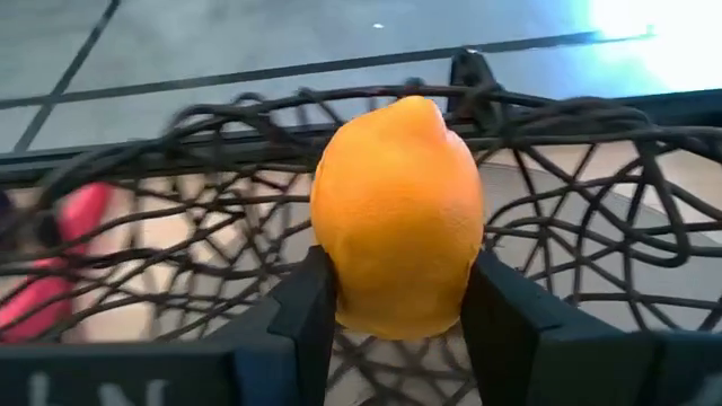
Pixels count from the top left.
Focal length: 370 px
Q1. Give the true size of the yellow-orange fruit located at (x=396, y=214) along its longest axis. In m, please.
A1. 0.064 m

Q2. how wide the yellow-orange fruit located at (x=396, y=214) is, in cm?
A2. 4.4 cm

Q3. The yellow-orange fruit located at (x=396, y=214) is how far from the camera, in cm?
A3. 8.3 cm

